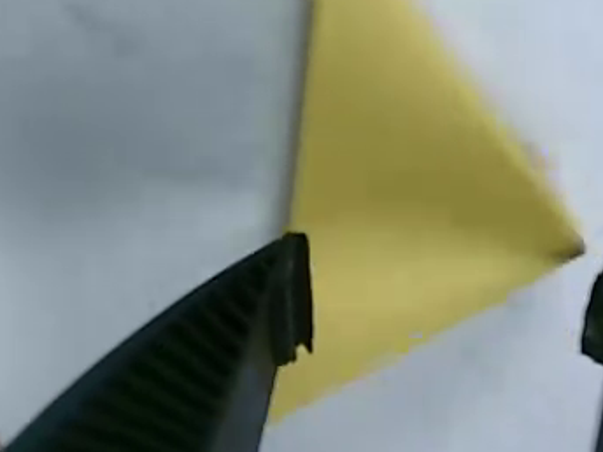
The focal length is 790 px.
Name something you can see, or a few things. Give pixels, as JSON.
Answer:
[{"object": "yellow triangle", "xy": [409, 190]}]

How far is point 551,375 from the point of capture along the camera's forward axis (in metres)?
0.177

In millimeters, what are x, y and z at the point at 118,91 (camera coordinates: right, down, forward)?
(-33, -24, 143)

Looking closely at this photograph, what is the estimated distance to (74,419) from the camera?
95 millimetres

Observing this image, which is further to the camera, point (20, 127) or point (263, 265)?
point (20, 127)

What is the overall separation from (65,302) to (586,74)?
0.369 ft

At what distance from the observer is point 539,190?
0.151 metres

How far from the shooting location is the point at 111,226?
159 mm

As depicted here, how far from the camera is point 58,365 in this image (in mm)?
178

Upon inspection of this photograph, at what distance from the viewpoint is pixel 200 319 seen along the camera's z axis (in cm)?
11.1

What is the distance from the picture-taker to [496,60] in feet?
0.451

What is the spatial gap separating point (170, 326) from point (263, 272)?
0.062ft

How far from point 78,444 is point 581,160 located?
10.1 cm

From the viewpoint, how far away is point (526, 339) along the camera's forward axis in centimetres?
17.2

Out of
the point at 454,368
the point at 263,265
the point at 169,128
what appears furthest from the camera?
the point at 454,368

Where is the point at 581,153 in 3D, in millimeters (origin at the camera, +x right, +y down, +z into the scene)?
(52, -13, 146)

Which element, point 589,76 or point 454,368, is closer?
point 589,76

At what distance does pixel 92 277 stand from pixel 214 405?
0.075 meters
